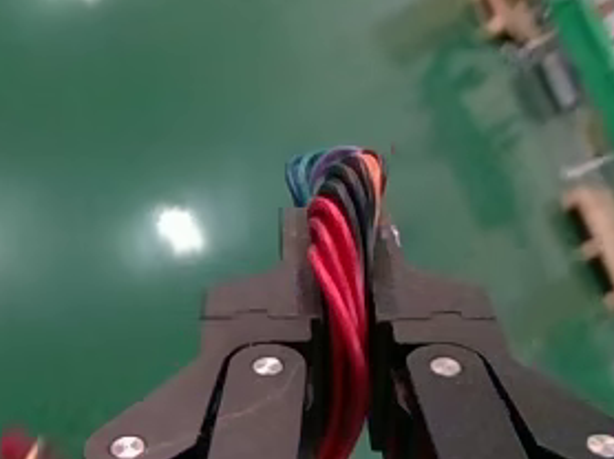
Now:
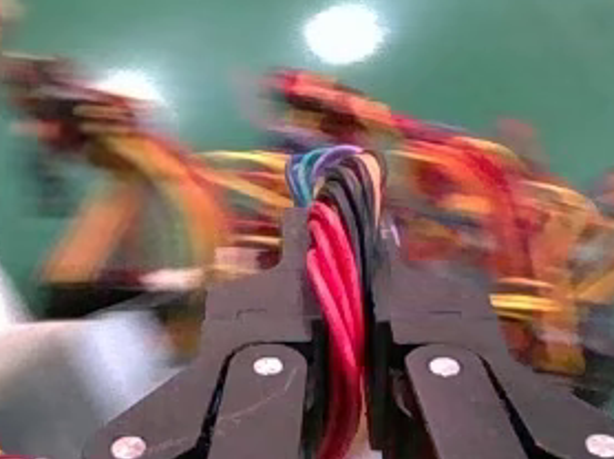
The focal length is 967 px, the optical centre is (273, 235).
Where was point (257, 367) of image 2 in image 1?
on the gripper
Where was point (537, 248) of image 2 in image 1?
out of view
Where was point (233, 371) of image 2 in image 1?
on the gripper
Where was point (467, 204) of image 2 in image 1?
out of view
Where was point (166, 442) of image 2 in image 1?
on the gripper
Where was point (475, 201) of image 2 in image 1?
out of view
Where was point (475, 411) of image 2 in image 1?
on the gripper
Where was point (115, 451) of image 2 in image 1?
on the gripper
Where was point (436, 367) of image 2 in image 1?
on the gripper
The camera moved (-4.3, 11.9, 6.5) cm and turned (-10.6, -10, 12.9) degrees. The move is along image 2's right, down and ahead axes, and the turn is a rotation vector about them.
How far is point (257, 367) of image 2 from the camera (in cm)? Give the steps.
Same point in image 1: it moves with the camera, so can't triangulate
Depth: about 11.6 cm
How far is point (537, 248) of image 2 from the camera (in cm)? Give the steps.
Same point in image 1: out of view, so can't triangulate
Depth: about 37.6 cm
